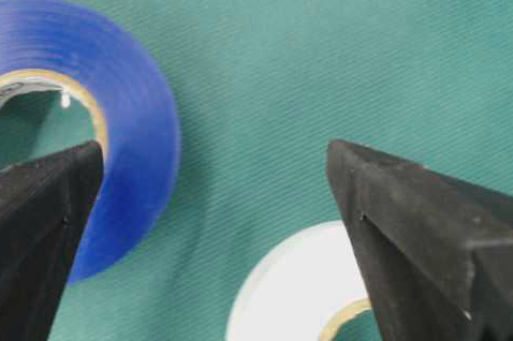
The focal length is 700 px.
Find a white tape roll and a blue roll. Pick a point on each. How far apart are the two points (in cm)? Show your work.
White tape roll: pixel (304, 290), depth ≈ 17.8 cm
Blue roll: pixel (8, 48), depth ≈ 16.5 cm
Offset across the image ≈ 9.4 cm
Depth offset = 17.8 - 16.5 = 1.3 cm
Straight-line distance = √(offset across the image² + depth offset²) = √(9.4² + 1.3²) = 9.5 cm
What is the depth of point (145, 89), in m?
0.169
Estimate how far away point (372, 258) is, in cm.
12.7
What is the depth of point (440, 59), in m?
0.208
